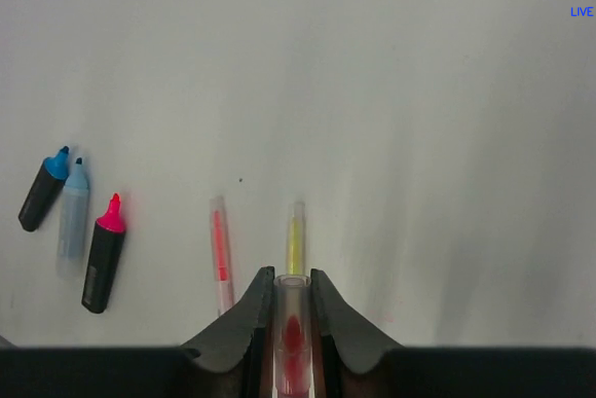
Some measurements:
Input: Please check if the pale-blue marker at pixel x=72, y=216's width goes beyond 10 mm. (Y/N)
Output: Y
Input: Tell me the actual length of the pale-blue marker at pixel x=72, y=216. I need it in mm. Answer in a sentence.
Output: It's 107 mm long.
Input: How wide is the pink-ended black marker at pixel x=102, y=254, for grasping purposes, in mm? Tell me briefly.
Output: Looks like 25 mm.
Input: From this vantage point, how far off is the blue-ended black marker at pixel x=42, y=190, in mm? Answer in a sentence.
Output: I'd say 352 mm.
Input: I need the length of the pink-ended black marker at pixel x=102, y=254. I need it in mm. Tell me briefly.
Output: Roughly 99 mm at its longest.
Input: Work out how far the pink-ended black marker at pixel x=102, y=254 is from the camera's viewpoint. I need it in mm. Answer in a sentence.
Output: That's 309 mm.
